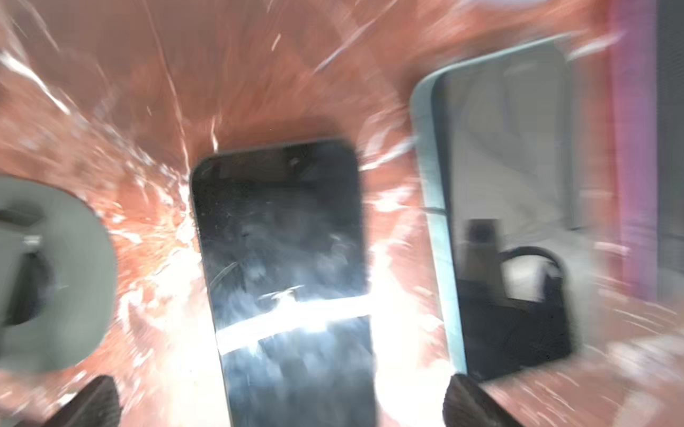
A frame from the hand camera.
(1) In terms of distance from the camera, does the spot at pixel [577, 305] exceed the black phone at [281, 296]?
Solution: Yes.
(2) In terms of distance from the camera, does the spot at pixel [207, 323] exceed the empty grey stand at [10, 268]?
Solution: Yes.
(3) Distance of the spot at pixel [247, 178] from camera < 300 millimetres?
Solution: Yes.
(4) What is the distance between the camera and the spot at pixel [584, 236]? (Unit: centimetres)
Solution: 18.8
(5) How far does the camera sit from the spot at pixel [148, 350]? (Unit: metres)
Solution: 0.154
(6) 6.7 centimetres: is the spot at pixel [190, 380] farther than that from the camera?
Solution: Yes.
